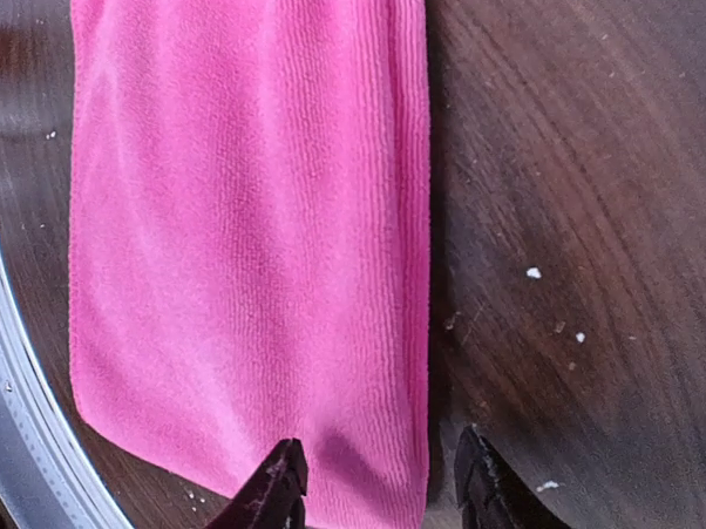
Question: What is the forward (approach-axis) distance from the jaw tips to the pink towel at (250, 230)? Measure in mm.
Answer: Around 38 millimetres.

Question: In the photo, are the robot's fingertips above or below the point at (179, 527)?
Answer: Above.

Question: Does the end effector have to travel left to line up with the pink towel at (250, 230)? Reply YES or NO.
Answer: YES.

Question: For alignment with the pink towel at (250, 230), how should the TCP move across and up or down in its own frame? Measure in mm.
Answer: 37 millimetres to the left, then 47 millimetres up.

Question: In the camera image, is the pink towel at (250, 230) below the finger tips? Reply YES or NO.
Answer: NO.

